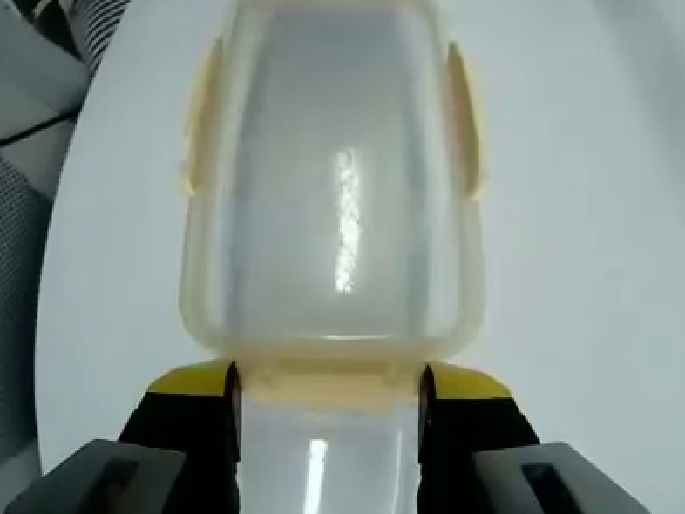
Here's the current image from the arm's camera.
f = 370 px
- Which of the point at column 420, row 389 and the point at column 257, row 448 is the camera farther from?
- Of the point at column 420, row 389 and the point at column 257, row 448, the one farther from the camera is the point at column 257, row 448.
- Which of the point at column 210, row 23 and the point at column 37, row 384 is the camera farther from?
- Of the point at column 210, row 23 and the point at column 37, row 384, the one farther from the camera is the point at column 210, row 23.
- Which of the point at column 35, row 244 and the point at column 612, row 9 is the camera farther from?
- Of the point at column 35, row 244 and the point at column 612, row 9, the one farther from the camera is the point at column 612, row 9.
- camera to the point at column 274, row 101 distance pls
- The range from the camera to the point at column 274, row 101 is 7.0 inches.
- Estimate, in the real 3D scene, the distance from the point at column 612, row 9 to the point at column 210, row 23.
- Between the point at column 612, row 9 and the point at column 210, row 23, the distance is 16.9 inches.
- Distance from the point at column 37, row 384 to the point at column 35, row 244?
- Going straight from the point at column 35, row 244 to the point at column 37, row 384 covers 4.2 inches.
